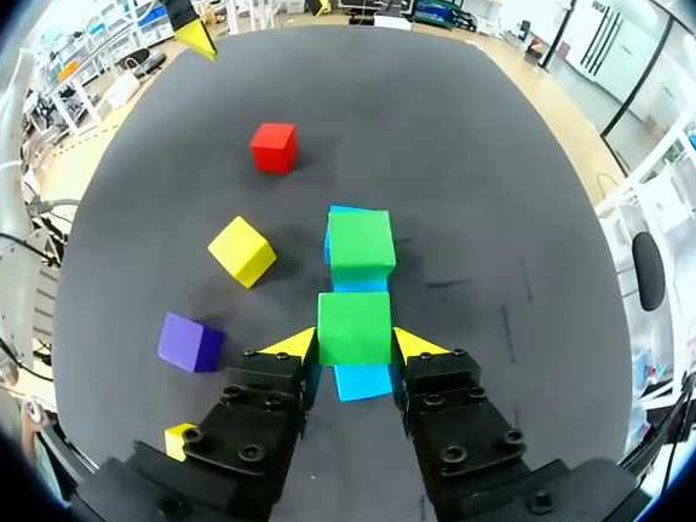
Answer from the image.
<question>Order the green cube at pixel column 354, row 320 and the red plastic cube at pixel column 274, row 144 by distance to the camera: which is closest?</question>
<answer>The green cube is closer to the camera.</answer>
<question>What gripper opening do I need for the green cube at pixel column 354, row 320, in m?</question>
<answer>Best guess: 0.027 metres.</answer>
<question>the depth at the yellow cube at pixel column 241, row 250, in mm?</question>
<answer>Roughly 141 millimetres from the viewpoint.</answer>
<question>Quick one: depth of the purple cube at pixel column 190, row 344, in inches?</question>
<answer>Depth: 4.4 inches.</answer>
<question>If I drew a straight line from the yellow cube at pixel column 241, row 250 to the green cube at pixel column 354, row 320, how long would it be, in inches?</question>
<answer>About 3.5 inches.</answer>
